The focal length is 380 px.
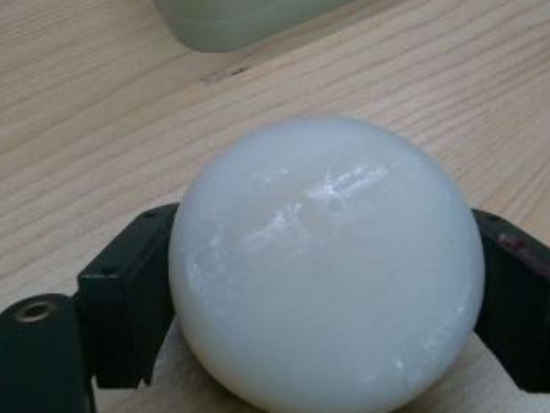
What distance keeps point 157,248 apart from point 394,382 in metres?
0.05

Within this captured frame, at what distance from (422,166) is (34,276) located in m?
0.11

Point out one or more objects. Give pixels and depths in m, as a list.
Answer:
- white soap bar [325,268]: 0.070 m

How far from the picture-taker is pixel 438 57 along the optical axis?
0.477 feet

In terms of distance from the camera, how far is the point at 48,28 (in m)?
0.16

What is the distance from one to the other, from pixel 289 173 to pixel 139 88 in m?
0.09

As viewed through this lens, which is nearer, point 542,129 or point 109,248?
point 109,248

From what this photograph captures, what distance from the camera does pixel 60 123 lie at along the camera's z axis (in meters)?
0.14

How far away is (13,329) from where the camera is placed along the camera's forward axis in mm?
59

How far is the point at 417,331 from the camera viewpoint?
0.220 feet

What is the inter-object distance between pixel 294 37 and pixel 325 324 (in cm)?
12.2

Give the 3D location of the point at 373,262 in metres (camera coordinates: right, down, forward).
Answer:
(0.018, 0.010, 0.070)

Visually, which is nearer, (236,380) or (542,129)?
(236,380)

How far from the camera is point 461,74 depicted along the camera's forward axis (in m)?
0.14

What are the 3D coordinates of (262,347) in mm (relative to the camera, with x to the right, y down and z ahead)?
(-2, 25, 66)

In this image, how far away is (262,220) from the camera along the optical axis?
2.85 inches

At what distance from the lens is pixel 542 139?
12.8 cm
